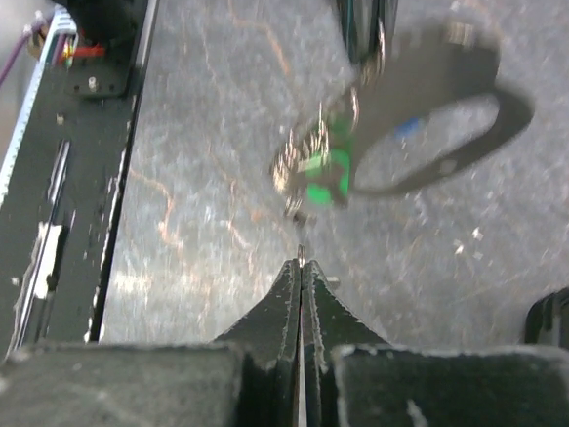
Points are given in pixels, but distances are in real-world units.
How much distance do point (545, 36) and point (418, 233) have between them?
1.040 ft

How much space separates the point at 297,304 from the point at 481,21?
54.5 centimetres

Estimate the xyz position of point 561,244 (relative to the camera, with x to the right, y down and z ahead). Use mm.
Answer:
(265, 30, 387)

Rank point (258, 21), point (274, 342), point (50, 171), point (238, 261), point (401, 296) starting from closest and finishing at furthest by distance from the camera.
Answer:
point (274, 342) → point (401, 296) → point (238, 261) → point (50, 171) → point (258, 21)

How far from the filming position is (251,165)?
1.455ft

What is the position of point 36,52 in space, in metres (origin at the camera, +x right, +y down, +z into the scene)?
(-0.299, -0.195, 0.527)

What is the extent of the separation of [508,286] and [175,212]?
1.065 feet

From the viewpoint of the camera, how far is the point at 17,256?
16.19 inches

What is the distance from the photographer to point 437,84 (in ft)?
0.512

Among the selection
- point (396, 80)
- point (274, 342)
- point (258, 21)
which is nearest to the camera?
point (274, 342)

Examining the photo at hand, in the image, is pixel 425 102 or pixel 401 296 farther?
pixel 401 296

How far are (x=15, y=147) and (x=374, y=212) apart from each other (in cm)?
38.7

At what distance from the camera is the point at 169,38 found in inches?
20.75

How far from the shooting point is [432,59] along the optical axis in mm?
149

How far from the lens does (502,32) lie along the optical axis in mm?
504

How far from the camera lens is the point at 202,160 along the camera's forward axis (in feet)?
1.474

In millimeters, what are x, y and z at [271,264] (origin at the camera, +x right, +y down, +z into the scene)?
(-11, 48, 396)

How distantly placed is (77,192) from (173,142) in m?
0.109

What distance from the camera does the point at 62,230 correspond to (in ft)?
1.387

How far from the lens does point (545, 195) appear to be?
1.343 ft

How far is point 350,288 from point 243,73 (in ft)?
0.918

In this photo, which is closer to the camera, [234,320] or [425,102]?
[425,102]
